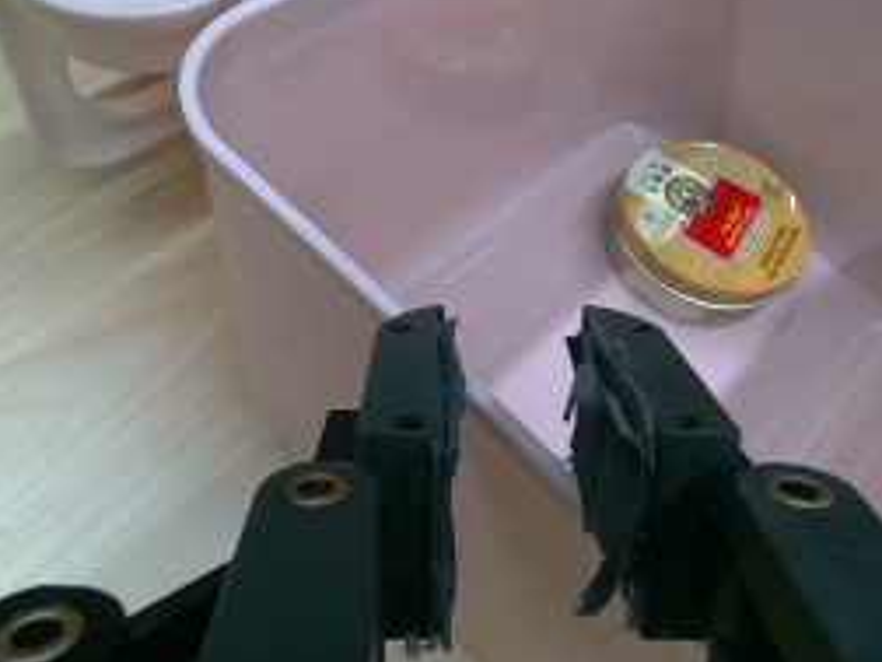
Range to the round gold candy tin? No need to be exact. 10 in
